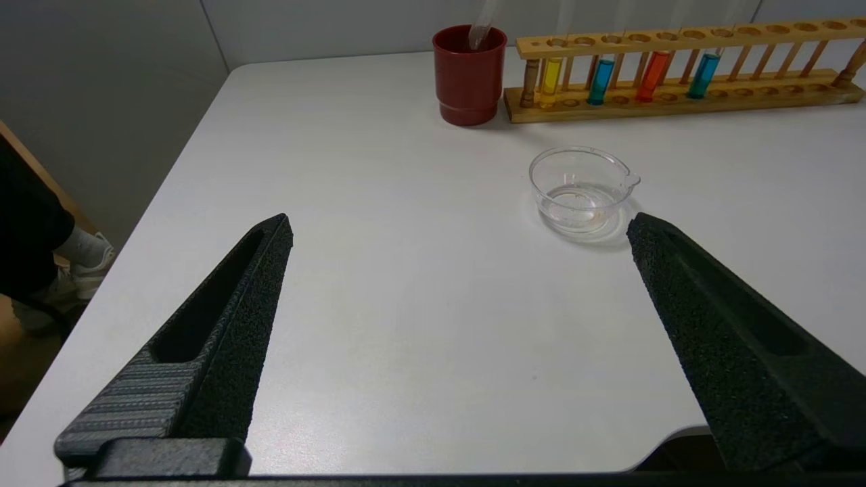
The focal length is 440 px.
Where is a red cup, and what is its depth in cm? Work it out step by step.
Location: (467, 68)
Edge pixels: (436, 75), (502, 75)
Span in the image = 502 - 436 = 66 px
Real span ~ 7.3 cm
Distance = focal length * real span / span in the image = 440 * 7.3 / 66 = 48.7 cm
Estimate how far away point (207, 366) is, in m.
0.074
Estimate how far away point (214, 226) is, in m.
0.413
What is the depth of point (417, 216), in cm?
40.6
